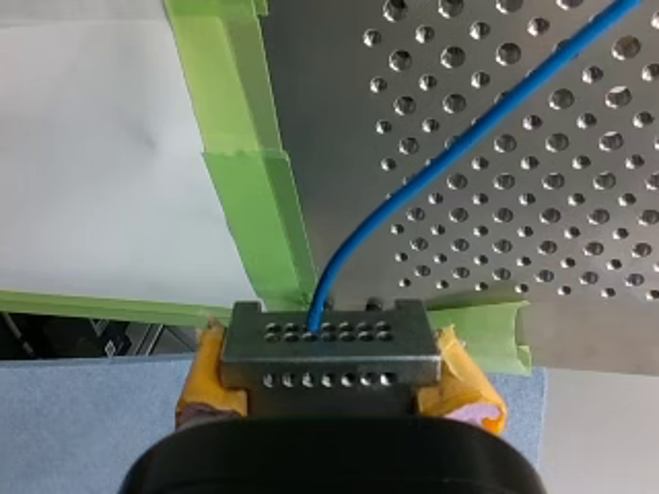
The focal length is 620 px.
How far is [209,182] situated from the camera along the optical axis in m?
0.320

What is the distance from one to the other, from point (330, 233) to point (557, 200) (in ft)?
0.368

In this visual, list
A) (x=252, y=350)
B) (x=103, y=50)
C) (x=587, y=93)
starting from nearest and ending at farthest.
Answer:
(x=252, y=350)
(x=587, y=93)
(x=103, y=50)

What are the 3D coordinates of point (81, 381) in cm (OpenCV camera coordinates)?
(-17.5, 9.5, 43.3)

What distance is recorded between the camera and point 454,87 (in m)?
0.251

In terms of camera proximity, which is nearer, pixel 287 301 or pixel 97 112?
pixel 97 112

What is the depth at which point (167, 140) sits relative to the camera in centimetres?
30.7

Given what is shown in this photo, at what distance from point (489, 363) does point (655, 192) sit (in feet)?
0.432

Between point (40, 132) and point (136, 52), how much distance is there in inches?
3.65

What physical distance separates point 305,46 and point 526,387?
0.264 metres

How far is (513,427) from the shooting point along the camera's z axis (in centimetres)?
42.7

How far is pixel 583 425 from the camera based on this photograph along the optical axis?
2.274 ft

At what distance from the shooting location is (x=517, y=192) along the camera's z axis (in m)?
0.280

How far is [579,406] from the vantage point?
668 millimetres

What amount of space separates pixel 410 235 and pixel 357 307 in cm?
6.9

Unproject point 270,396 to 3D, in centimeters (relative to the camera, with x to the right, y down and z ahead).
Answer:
(-1.1, 2.9, 11.9)

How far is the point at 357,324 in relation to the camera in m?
0.125

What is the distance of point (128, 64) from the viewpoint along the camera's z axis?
28.2 cm

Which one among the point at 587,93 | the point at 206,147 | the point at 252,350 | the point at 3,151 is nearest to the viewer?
the point at 252,350

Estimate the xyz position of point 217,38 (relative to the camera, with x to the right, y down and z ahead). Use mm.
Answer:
(-47, -87, 259)

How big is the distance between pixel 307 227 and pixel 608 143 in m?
0.147

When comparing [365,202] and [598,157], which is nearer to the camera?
[598,157]

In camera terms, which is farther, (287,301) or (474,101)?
(287,301)
